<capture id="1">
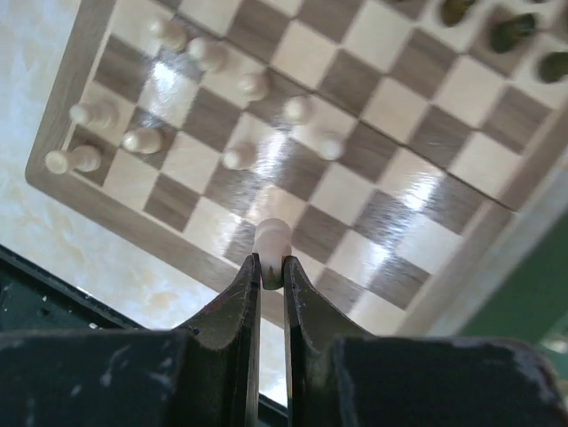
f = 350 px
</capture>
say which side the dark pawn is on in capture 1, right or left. right
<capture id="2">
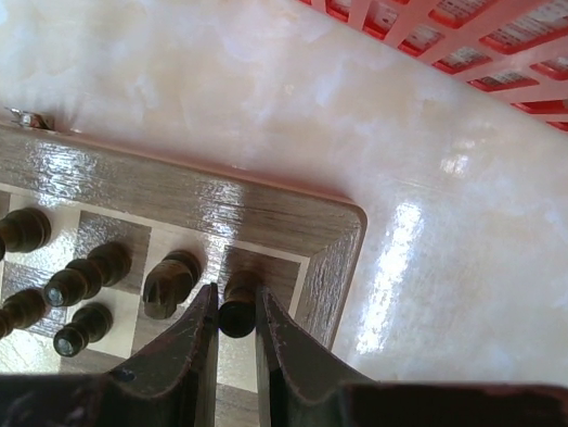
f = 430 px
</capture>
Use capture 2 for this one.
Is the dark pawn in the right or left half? left
